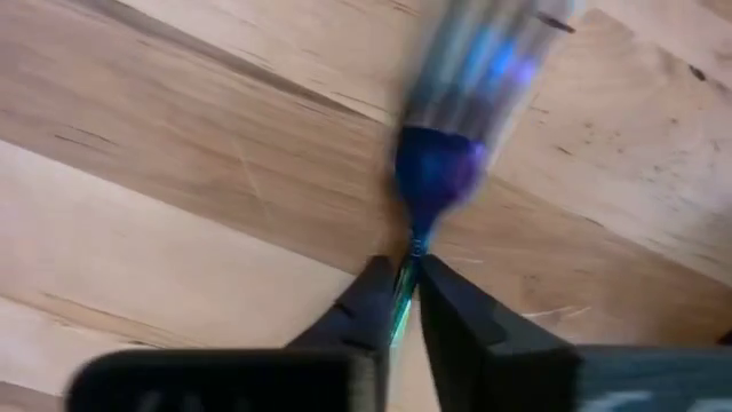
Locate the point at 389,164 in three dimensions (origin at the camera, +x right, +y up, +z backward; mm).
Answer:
(4, 11, -95)

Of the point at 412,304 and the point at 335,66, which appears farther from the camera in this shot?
the point at 412,304

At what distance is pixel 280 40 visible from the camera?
0.269 feet

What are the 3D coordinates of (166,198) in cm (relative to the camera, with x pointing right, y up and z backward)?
(-5.4, 0.2, -9.6)

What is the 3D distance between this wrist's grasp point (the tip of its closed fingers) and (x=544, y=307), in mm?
45

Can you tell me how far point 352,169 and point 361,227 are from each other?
0.02 meters

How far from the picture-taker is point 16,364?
0.12 metres

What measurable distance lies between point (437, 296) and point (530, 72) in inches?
2.21

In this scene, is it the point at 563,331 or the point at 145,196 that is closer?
the point at 145,196

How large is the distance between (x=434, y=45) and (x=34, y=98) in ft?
0.30

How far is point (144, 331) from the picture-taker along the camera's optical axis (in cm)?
11.4

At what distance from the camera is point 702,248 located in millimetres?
107

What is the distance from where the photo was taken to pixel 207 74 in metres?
0.08

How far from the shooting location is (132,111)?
8.7 cm

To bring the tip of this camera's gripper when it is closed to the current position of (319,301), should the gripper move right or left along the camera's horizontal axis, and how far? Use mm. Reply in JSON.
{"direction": "left", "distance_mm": 26}

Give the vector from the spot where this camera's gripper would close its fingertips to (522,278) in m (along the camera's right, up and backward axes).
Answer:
(0.034, -0.003, -0.001)

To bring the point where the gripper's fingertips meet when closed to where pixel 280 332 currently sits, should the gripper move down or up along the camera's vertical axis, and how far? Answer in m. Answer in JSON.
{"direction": "down", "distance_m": 0.021}

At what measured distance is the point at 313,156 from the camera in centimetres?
9.3

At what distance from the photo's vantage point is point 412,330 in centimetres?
11.3

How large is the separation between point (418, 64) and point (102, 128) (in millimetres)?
77

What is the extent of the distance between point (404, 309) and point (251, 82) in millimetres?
71

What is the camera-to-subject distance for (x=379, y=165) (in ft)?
0.31

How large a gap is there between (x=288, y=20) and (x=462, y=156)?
0.05 meters

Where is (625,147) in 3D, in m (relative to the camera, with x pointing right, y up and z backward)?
(0.065, 0.015, -0.094)
